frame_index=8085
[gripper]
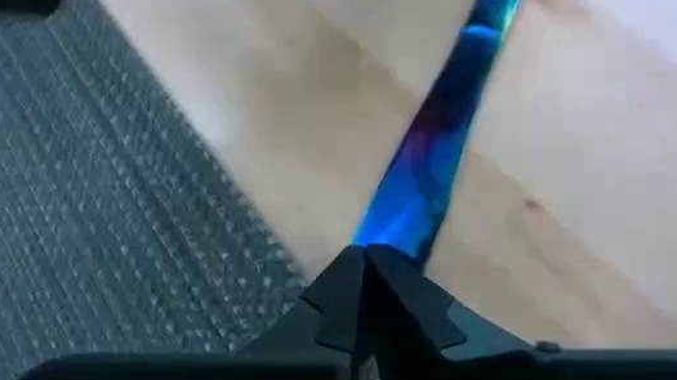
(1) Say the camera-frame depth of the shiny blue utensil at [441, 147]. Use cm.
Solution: 11.7
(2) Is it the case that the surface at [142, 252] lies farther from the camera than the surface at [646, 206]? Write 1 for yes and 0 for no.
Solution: 1
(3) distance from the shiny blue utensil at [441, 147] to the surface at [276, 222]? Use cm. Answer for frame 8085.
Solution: 5.4
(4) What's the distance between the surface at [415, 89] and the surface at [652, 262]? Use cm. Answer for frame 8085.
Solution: 7.3
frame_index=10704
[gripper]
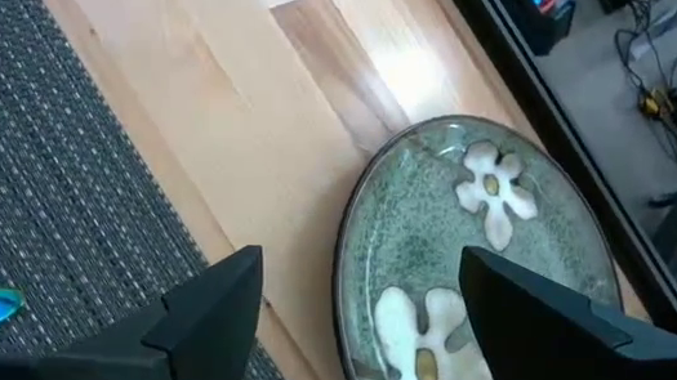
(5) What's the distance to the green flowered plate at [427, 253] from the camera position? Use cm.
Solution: 23.7
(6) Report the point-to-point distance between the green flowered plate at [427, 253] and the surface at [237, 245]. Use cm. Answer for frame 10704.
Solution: 10.5
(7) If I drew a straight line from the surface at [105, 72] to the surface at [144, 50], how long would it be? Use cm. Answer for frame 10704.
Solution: 2.3
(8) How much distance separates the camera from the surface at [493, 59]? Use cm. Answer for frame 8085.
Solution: 11.6
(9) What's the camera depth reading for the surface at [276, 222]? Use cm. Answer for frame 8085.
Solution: 13.0
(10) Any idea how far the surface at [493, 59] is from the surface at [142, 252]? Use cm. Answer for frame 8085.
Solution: 12.8
